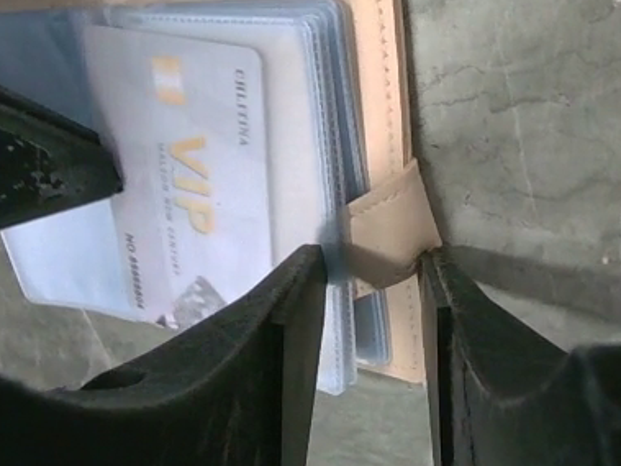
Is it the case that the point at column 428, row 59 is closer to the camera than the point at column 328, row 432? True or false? true
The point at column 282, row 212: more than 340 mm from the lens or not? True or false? false
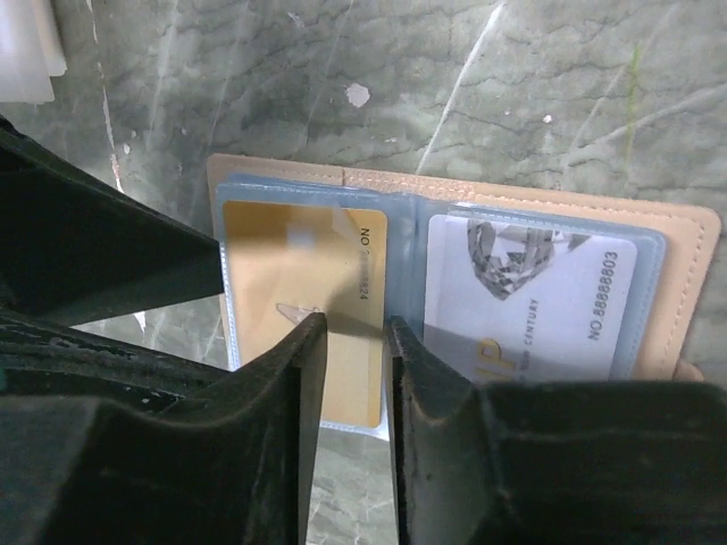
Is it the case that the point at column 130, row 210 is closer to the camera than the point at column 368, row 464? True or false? true
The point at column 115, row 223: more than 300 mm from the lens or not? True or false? false
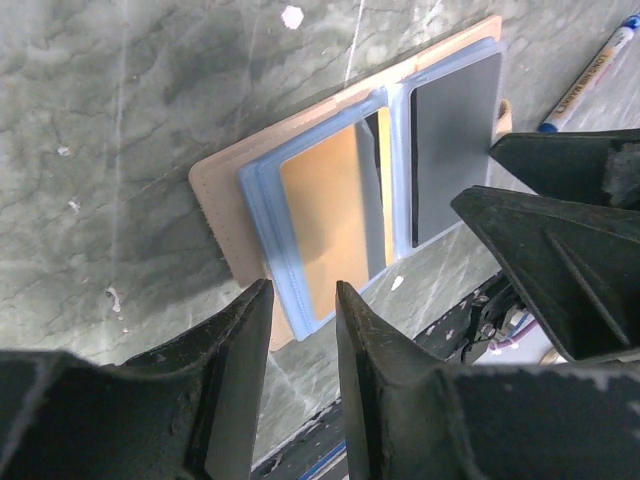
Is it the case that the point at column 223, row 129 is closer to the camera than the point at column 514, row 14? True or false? true
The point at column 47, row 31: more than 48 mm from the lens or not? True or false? true
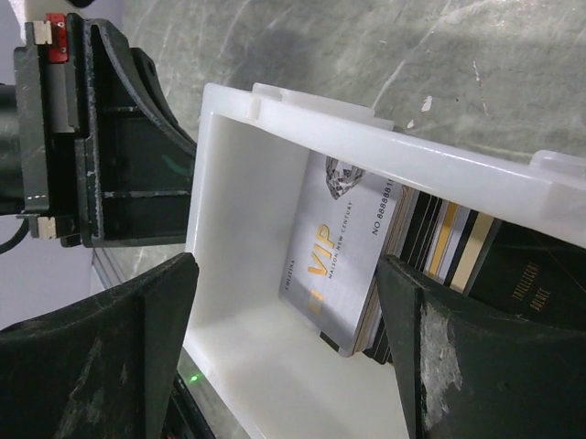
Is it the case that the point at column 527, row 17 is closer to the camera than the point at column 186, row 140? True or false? true
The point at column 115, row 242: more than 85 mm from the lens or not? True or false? true
